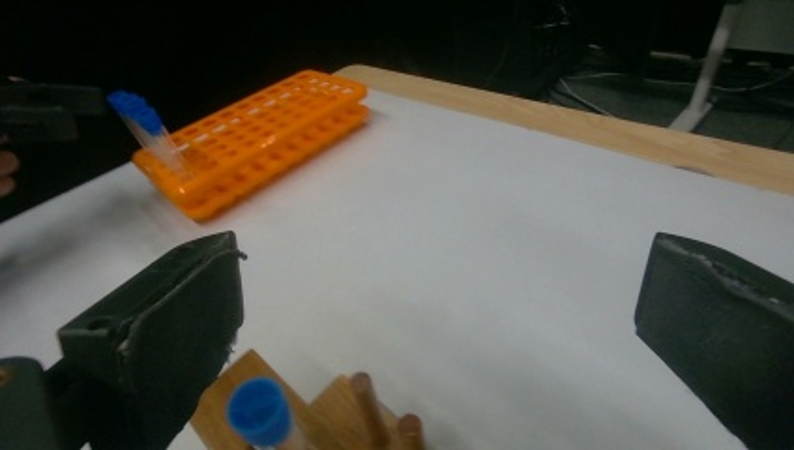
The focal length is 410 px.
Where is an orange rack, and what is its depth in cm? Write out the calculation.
Position in the image: (246, 145)
Edges: (162, 190), (365, 90)
Span in the image = √((365 - 162)² + (190 - 90)²) = 226 px
Real span ≈ 23.6 cm
Distance from the camera = focal length · real span / span in the image = 410 · 23.6 / 226 = 42.8 cm
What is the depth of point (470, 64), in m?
1.57
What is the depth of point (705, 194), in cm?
32.5
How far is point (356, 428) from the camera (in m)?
0.22
